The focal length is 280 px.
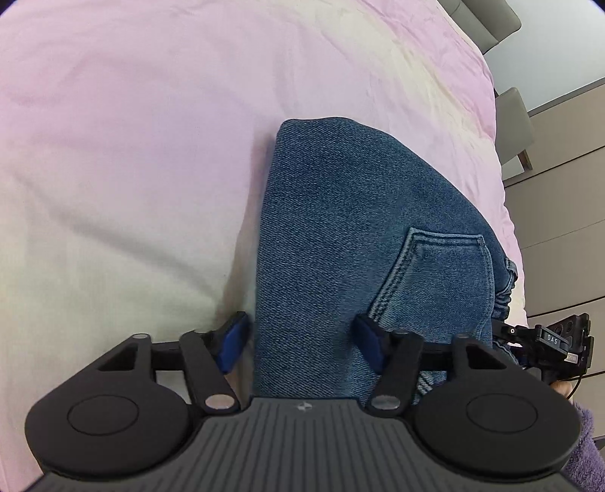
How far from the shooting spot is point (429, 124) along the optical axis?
1.240 feet

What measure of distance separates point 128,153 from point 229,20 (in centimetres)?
16.9

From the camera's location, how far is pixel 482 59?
689mm

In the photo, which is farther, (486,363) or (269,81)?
(269,81)

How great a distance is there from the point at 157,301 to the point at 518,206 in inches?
77.49

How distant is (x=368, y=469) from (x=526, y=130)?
4.865 feet

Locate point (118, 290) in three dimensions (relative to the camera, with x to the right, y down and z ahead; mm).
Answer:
(-74, 15, 97)

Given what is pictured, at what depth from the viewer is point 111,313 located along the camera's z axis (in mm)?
93

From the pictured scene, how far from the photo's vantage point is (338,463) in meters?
0.042

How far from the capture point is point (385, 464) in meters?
0.041

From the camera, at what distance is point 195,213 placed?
0.125 metres

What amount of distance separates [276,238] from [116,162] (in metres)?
0.088

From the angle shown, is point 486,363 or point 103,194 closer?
point 486,363

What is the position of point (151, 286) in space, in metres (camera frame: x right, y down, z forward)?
(-0.062, 0.014, 0.105)

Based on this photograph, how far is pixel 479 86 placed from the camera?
66.7cm

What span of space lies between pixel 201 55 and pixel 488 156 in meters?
0.763

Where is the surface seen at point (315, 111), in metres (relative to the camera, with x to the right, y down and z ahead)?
(0.013, -0.113, 0.206)

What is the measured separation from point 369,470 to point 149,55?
8.52 inches

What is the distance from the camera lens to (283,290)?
131 mm

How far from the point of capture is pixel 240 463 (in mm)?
42

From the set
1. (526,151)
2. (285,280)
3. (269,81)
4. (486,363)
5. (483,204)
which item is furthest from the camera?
(526,151)

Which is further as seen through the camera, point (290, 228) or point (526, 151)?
point (526, 151)

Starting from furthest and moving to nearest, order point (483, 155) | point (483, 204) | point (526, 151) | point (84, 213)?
point (526, 151), point (483, 155), point (483, 204), point (84, 213)
